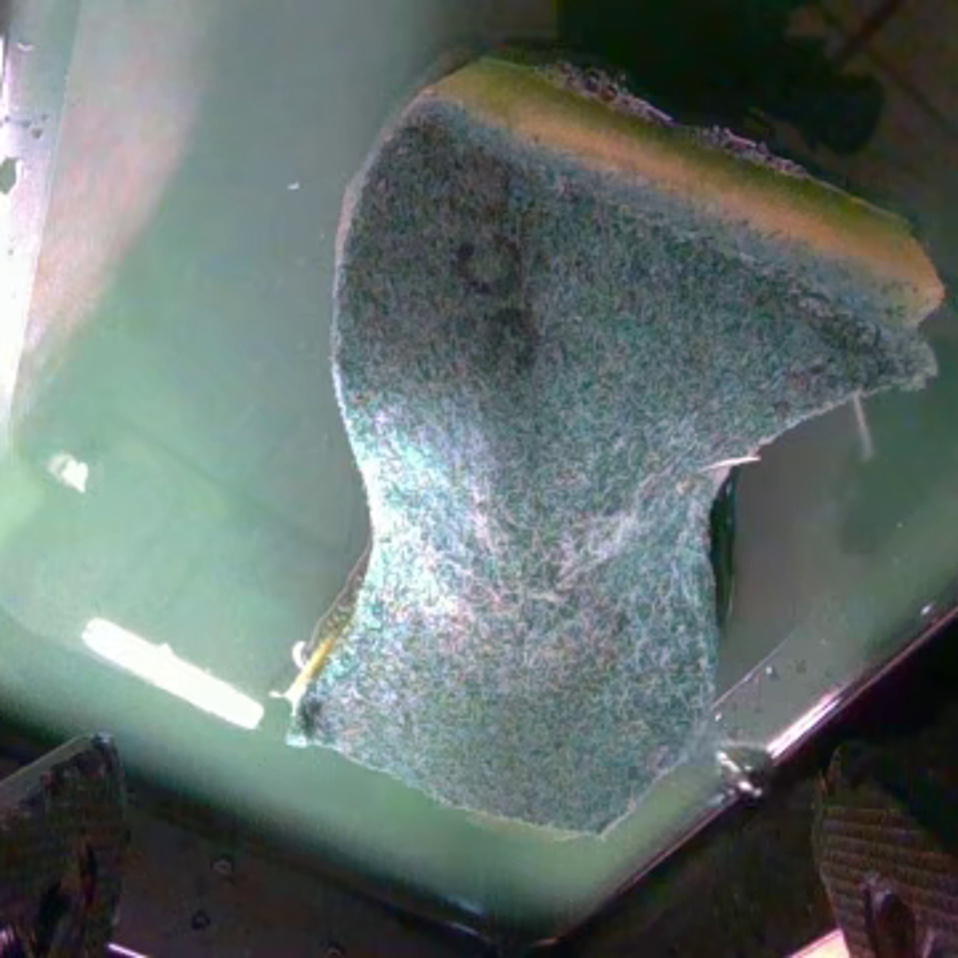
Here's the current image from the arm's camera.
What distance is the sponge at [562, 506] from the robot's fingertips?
3.5 centimeters
